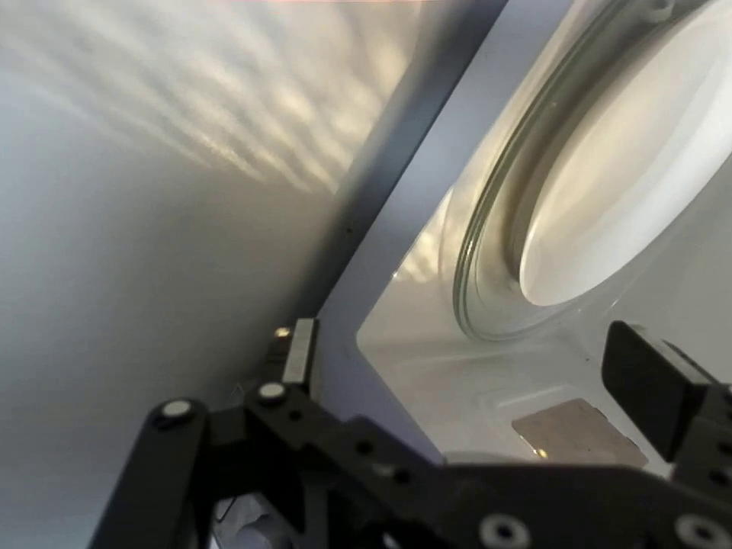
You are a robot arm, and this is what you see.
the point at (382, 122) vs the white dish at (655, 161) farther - The white dish at (655, 161)
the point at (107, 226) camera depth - 19.0 centimetres
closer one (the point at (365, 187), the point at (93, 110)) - The point at (93, 110)
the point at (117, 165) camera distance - 17.7 centimetres
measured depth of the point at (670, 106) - 28.2 centimetres
